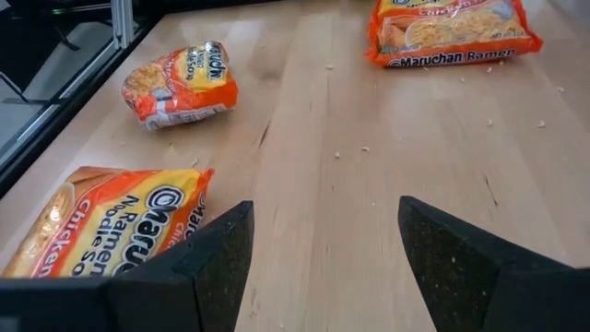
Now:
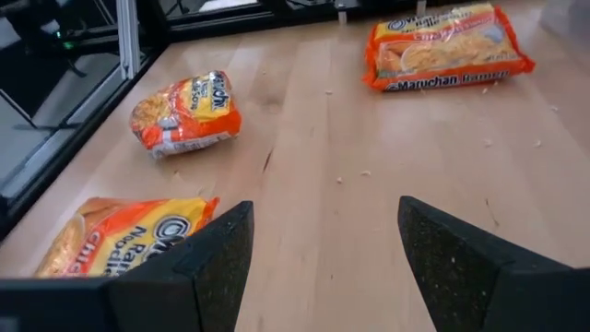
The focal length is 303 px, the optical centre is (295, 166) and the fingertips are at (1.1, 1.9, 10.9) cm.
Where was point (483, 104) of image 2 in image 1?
[488, 83]
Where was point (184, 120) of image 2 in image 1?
[179, 90]
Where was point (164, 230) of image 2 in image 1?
[157, 200]
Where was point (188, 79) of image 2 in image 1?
[184, 49]
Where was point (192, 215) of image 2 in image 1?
[185, 186]
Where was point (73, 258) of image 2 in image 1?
[62, 226]
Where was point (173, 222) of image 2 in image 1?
[166, 193]
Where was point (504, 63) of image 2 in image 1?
[511, 41]
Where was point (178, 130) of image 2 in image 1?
[172, 100]
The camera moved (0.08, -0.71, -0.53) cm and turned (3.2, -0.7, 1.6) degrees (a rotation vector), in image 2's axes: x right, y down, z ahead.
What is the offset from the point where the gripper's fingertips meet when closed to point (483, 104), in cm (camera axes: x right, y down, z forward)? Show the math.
In image 1: (488, 83)
Lens distortion: small
Corrected for the turn = (488, 83) rotated by (-3.2, 0.7, -1.6) degrees = (488, 95)
Shift in y = 95 − 104 = -9 px, too small to triangulate
Depth ≈ 26.4 cm
Right of the camera ≈ 16.6 cm
Down from the camera ≈ -5.4 cm
Offset = (right, down, depth) − fingertips = (16.6, -5.4, 26.4) − (1.1, 1.9, 10.9) = (15.5, -7.3, 15.5) cm
Would closing now pinch that exact spot? no
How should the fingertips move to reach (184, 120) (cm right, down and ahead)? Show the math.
In image 1: (179, 90)
Lens distortion: small
Corrected for the turn = (179, 90) rotated by (-3.2, 0.7, -1.6) degrees = (183, 111)
Shift in y = 111 − 120 = -9 px, too small to triangulate
Depth ≈ 26.9 cm
Right of the camera = (x − centre x) × depth / focal length = (184 − 295) × 26.9 / 303 = -9.9 cm
Down from the camera = (y − centre y) × depth / focal length = (120 − 166) × 26.9 / 303 = -4.1 cm
Offset = (right, down, depth) − fingertips = (-9.9, -4.1, 26.9) − (1.1, 1.9, 10.9) = (-11.0, -6.0, 16.0) cm
Would closing now pinch that exact spot? no
